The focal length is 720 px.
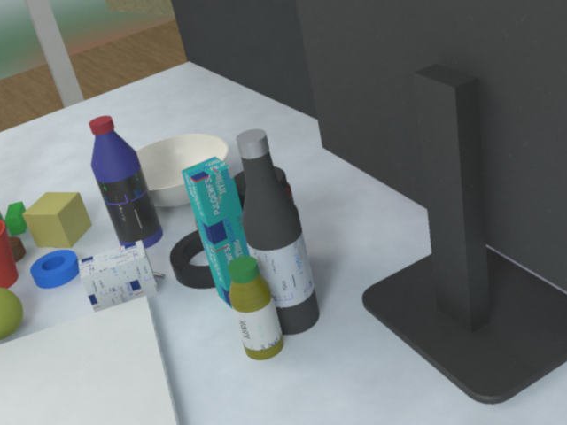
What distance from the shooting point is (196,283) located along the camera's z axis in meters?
0.897

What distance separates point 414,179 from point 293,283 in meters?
0.169

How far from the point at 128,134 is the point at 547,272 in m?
0.929

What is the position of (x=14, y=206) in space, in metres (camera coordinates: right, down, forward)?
(-0.412, -0.009, 1.121)

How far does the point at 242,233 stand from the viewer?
0.816m

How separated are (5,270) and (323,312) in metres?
0.446

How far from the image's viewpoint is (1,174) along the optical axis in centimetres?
131.2

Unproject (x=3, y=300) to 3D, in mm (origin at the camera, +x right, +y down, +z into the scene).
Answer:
(-331, 104, 866)

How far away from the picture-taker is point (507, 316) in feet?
2.420

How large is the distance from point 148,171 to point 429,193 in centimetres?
58.7

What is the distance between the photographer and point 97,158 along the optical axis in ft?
3.087

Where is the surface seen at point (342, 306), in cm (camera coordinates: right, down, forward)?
(6.7, 10.7, 81.8)

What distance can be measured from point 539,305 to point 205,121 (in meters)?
0.778

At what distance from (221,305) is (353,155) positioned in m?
0.239

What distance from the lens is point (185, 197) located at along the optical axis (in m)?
1.045

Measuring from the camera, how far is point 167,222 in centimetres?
105.4

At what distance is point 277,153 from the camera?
1178 mm

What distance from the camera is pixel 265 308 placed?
73.8cm
